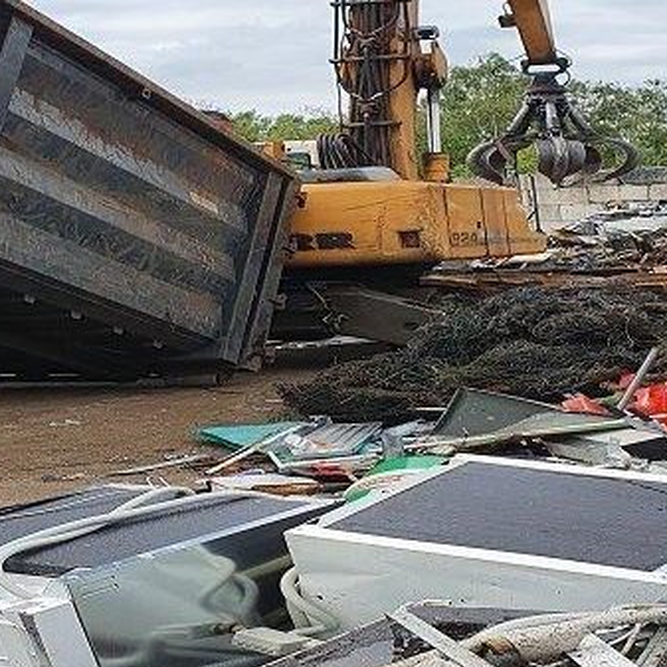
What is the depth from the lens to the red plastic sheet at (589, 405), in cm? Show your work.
Edge pixels: (560, 405), (611, 411)
Actual size across the line of sight ≈ 22.2 cm
Apparent size = √((611 - 560)² + (411 - 405)²) = 51 px
Focal length ≈ 1710 px
Depth = focal length · actual size / apparent size = 1710 · 22.2 / 51 = 744.4 cm
